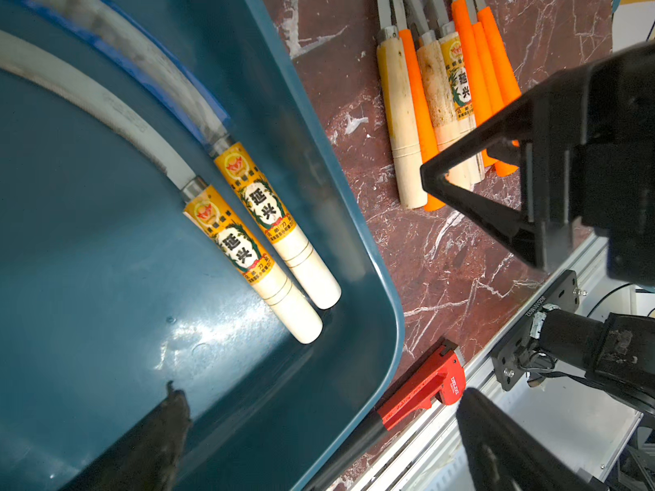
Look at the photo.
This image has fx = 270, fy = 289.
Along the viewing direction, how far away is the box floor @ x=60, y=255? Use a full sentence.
In camera coordinates, the box floor @ x=60, y=255 has a depth of 15.0 centimetres.
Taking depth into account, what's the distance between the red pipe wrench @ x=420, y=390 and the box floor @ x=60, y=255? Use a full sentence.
The 3D distance between the red pipe wrench @ x=420, y=390 and the box floor @ x=60, y=255 comes to 32.3 centimetres.
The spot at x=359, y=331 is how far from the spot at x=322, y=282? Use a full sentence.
The 3D distance between the spot at x=322, y=282 and the spot at x=359, y=331 comes to 4.7 centimetres.
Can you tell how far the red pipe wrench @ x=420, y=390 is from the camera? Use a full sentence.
The z-distance from the camera to the red pipe wrench @ x=420, y=390 is 29.8 centimetres.
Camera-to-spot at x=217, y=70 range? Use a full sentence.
The camera sees the spot at x=217, y=70 at a depth of 16.3 centimetres.
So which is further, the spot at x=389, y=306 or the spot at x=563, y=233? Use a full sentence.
As for the spot at x=389, y=306 and the spot at x=563, y=233, the farther away is the spot at x=389, y=306.
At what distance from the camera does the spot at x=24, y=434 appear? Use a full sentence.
From the viewpoint of this photo, the spot at x=24, y=434 is 15.4 centimetres away.
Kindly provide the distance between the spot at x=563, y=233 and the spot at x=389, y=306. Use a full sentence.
The real-world distance between the spot at x=563, y=233 and the spot at x=389, y=306 is approximately 10.0 centimetres.
